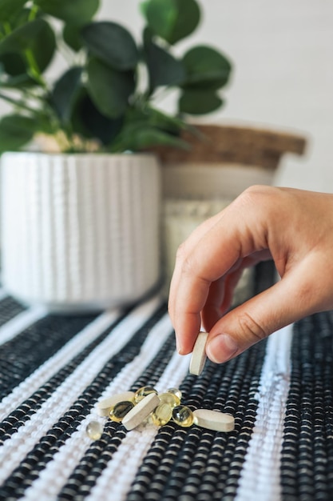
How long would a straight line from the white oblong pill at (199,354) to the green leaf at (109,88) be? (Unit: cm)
19.2cm.
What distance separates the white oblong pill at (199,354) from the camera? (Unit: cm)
34.7cm.
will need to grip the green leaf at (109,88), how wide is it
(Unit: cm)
3.8cm.
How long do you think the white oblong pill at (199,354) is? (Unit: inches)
0.8in.
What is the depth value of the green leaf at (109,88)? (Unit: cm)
46.7cm.
